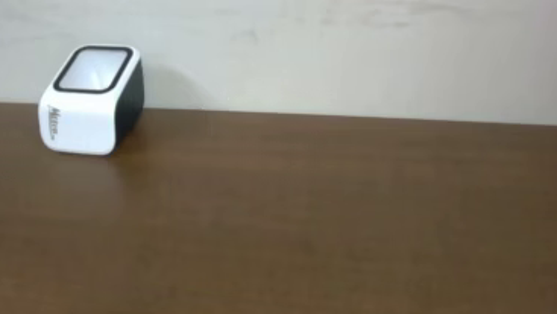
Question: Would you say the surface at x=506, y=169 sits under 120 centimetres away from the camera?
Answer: Yep.

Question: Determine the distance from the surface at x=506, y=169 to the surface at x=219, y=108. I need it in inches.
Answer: 13.3 inches.

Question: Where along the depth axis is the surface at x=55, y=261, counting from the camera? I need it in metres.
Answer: 0.364 metres.

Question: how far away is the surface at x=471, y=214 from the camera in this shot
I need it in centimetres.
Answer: 44.5 centimetres.

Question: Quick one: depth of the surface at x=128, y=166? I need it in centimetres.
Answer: 50.5 centimetres.

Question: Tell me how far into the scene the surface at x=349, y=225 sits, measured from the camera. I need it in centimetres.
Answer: 42.4 centimetres.

